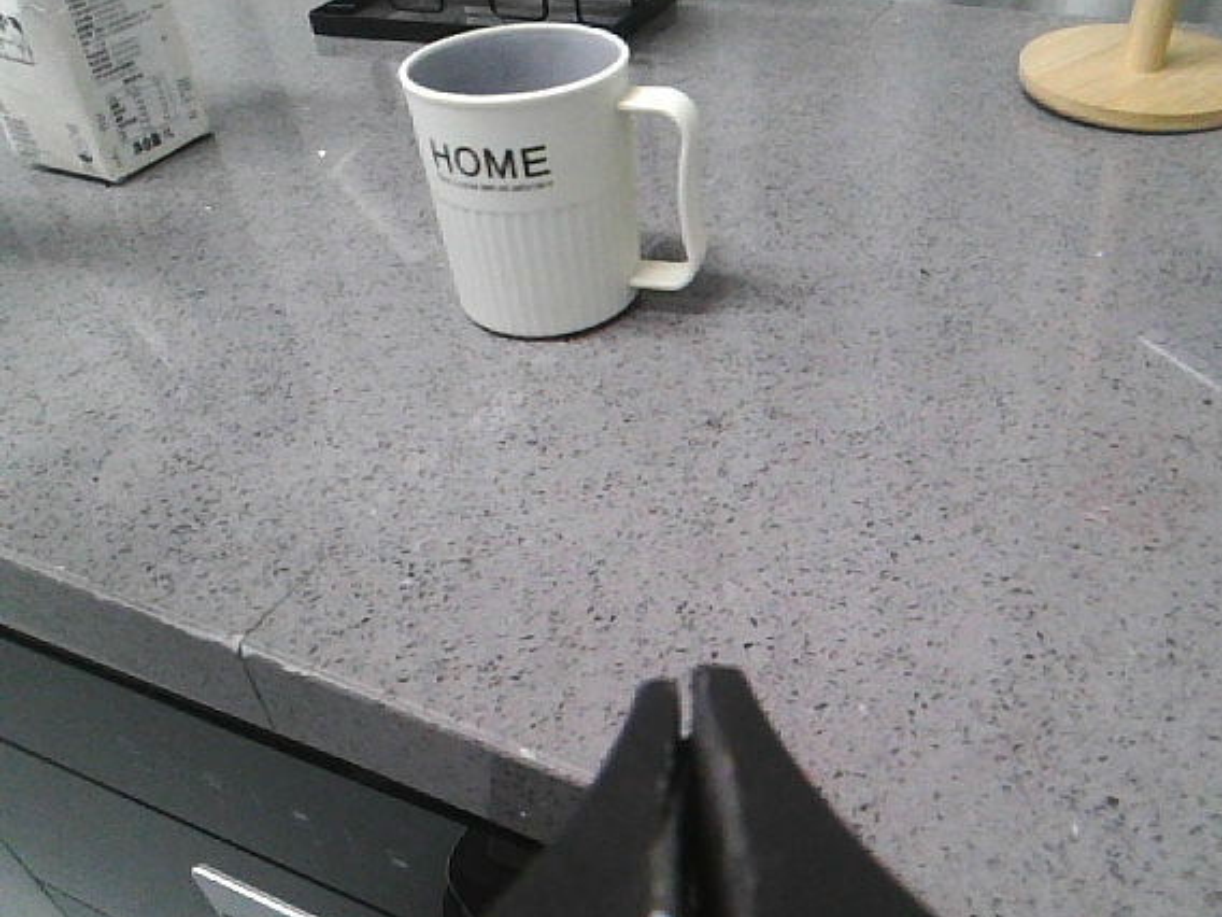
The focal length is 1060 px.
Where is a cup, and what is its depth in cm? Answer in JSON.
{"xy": [523, 106], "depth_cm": 35.2}
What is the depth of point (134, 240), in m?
0.50
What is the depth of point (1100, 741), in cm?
26.3
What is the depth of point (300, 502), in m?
0.35
